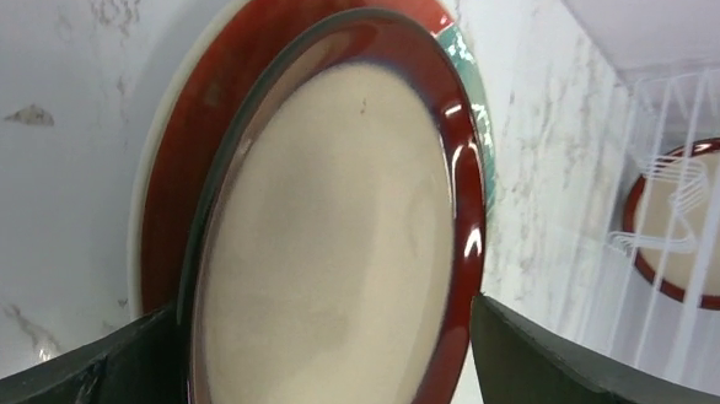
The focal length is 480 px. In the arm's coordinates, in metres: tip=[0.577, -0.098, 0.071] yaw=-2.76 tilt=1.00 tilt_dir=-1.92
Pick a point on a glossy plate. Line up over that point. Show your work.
Glossy plate: at (382, 37)
Going straight down, the gripper lands at: (256, 286)
Offset right in the image ~ 0.047 m
Offset up in the image ~ 0.089 m
Image right, in the arm's axes = (cos(yaw), sin(yaw)) = (cos(-2.76), sin(-2.76)) = (-0.928, -0.372)
Image up, in the arm's axes = (-sin(yaw), cos(yaw)) = (0.372, -0.928)
Move = offset right * image right + offset up * image up = 0.047 * (-0.928, -0.372) + 0.089 * (0.372, -0.928) = (-0.011, -0.100) m
New position = tip + move = (0.577, -0.098) + (-0.011, -0.100) = (0.566, -0.198) m
Length of the move = sqrt((-0.011)**2 + (-0.100)**2) = 0.101 m
Lined up before moving (within 0.02 m)? 0.101 >= 0.02, so no
